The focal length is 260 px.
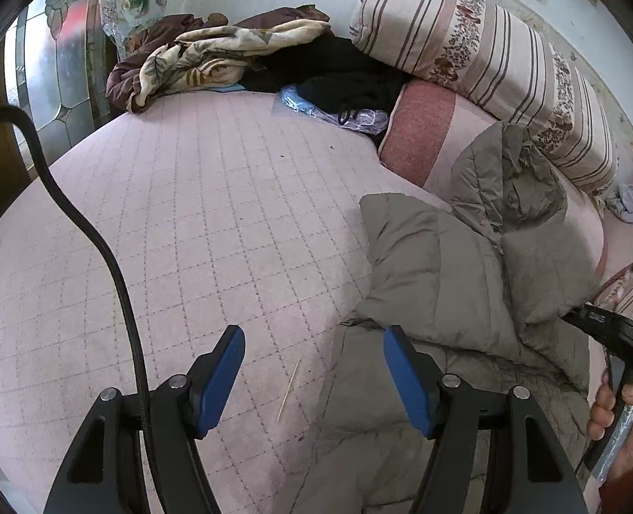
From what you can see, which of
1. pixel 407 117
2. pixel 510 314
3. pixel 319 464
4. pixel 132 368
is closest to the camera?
pixel 319 464

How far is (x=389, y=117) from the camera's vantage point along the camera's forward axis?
0.49 metres

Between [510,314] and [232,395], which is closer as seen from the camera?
[232,395]

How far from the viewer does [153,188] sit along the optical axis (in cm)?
27.4

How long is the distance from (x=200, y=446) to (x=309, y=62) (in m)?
0.69

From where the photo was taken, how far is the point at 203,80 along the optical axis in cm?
42.2

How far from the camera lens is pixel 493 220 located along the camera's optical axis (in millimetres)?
355

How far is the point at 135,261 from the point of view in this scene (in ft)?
0.70

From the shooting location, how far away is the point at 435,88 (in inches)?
16.76

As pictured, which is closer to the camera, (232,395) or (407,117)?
(232,395)

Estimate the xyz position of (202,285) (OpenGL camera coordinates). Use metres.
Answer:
(-0.105, -0.026, -0.221)

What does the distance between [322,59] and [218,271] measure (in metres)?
0.54

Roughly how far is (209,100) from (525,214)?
68.6cm

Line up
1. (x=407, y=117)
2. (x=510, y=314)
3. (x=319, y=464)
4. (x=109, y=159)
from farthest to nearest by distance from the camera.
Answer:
1. (x=407, y=117)
2. (x=109, y=159)
3. (x=510, y=314)
4. (x=319, y=464)

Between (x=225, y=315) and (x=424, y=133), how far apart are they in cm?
47.3

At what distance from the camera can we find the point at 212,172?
0.32 meters

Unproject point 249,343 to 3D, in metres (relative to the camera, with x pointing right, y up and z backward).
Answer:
(-0.056, -0.073, -0.203)

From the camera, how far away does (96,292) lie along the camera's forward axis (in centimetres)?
17.9

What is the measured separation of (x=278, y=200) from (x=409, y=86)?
1.391 ft

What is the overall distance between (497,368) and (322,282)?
22.6 centimetres

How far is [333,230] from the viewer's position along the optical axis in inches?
12.30

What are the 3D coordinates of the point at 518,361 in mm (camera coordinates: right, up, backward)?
(219, -111, -197)

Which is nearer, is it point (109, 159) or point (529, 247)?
point (529, 247)
